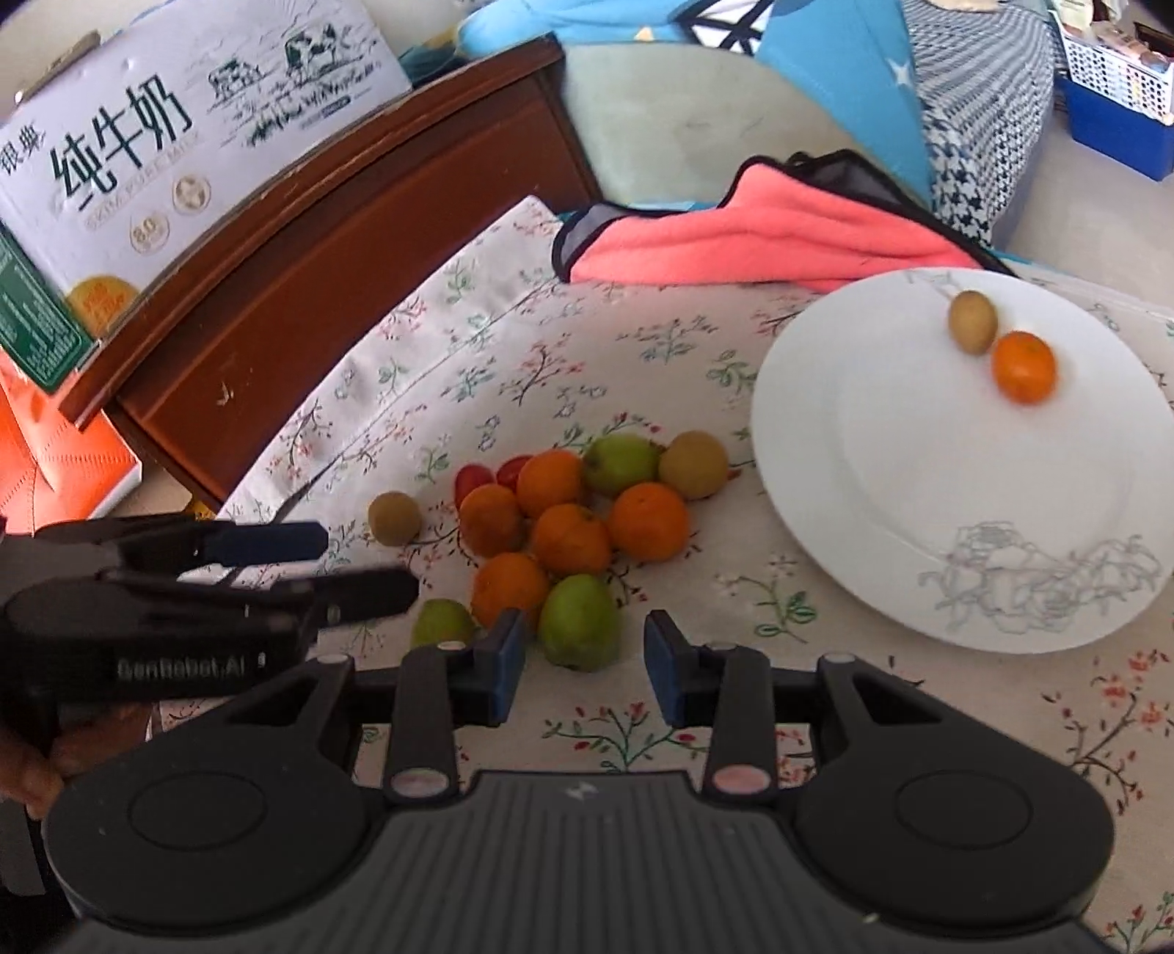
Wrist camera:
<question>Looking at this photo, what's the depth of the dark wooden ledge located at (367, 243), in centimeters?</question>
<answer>Approx. 36.0 cm.</answer>
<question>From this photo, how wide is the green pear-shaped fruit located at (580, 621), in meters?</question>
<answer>Approx. 0.029 m.</answer>
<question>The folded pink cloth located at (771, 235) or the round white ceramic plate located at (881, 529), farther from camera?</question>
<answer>The folded pink cloth.</answer>
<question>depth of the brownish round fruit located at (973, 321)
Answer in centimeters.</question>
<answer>Approx. 19.1 cm.</answer>
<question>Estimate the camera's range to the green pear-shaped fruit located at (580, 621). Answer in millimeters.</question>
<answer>Approx. 178 mm.</answer>
